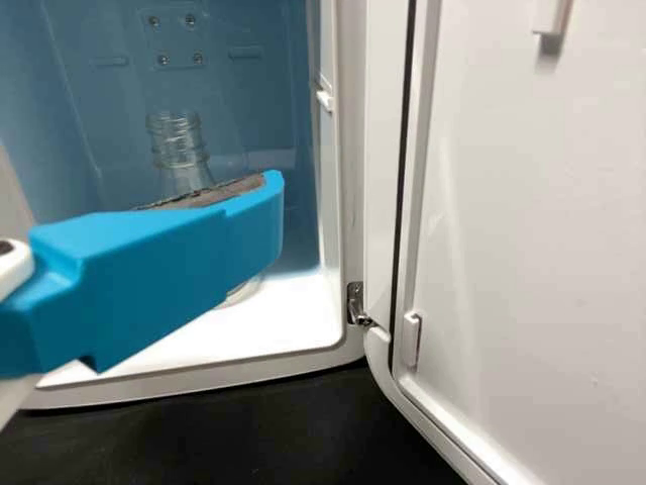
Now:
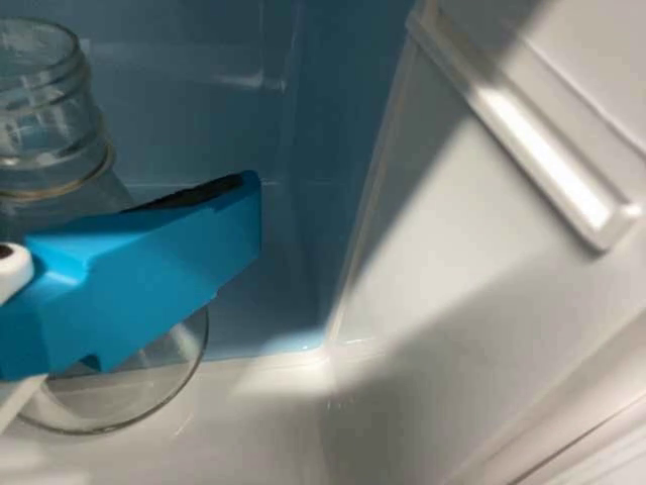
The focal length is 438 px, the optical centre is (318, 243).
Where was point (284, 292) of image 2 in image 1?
[296, 254]
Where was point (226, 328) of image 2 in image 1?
[262, 271]
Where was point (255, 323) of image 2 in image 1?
[279, 268]
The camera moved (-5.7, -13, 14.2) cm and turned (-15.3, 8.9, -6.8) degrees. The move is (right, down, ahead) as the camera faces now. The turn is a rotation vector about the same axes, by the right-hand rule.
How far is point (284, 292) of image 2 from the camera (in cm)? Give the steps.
Match in image 1: (296, 254)
Lens distortion: small
Corrected for the turn = (296, 254) rotated by (15.3, -8.9, 6.8) degrees = (231, 127)
Shift in y = 127 - 292 = -165 px
Pixels from centre = 127 - 243 = -116 px
Depth = (focal length * move down - pixels from centre * move ahead) / shift = (438 * (-13) - (-116) * 14.2) / (-165) = (-5694 - (-1647.2)) / (-165) = -4046.8 / (-165) = 24.5 cm
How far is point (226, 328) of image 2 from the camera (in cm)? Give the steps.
Match in image 1: (262, 271)
Lens distortion: small
Corrected for the turn = (262, 271) rotated by (15.3, -8.9, 6.8) degrees = (193, 140)
Shift in y = 140 - 328 = -188 px
Pixels from centre = 140 - 243 = -103 px
Depth = (focal length * move down - pixels from centre * move ahead) / shift = (438 * (-13) - (-103) * 14.2) / (-188) = (-5694 - (-1462.6)) / (-188) = -4231.4 / (-188) = 22.5 cm
